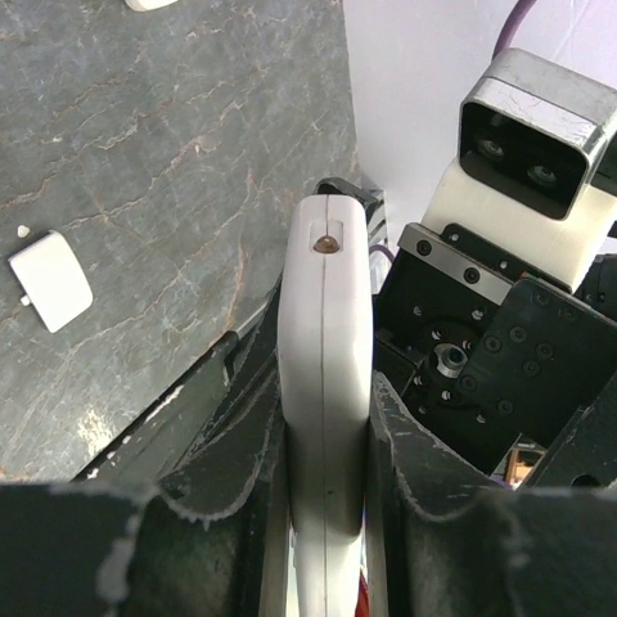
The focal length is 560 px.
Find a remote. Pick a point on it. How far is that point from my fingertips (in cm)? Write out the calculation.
Where the fingertips would meet: at (328, 382), depth ~ 14.9 cm
Remote: at (327, 334), depth ~ 9.7 cm
Forward = object depth - fingertip depth = 9.7 - 14.9 = -5.2 cm
Right of the fingertips ~ 0.1 cm
Down from the fingertips ~ -1.5 cm
Straight-line distance = sqrt(forward**2 + right**2 + down**2) = sqrt((-5.2)**2 + 0.1**2 + (-1.5)**2) = 5.4 cm
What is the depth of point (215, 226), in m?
0.445
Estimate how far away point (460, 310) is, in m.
0.204
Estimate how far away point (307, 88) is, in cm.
55.9
